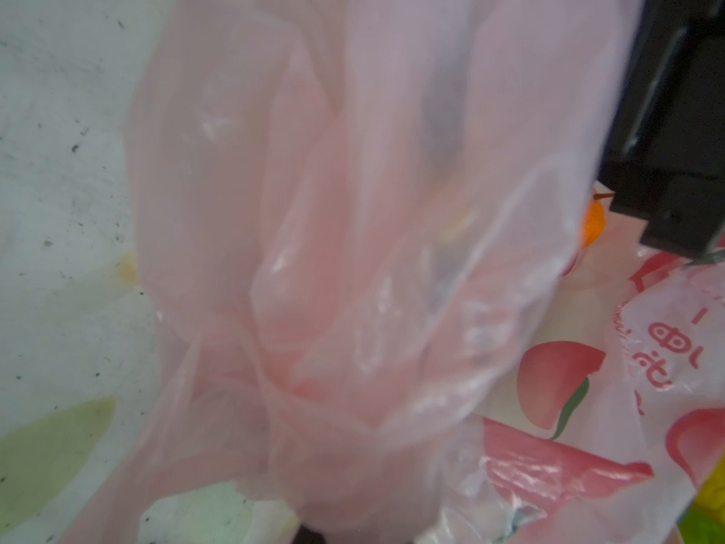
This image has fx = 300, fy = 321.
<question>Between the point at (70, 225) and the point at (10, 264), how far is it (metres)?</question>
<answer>Straight line: 0.021m.</answer>
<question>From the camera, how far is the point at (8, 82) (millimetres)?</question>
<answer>The depth is 108mm.</answer>
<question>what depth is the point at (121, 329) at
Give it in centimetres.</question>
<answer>11.6cm from the camera.</answer>
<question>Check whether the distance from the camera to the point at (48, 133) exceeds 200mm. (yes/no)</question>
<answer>No</answer>
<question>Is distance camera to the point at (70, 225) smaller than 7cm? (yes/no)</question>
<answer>No</answer>
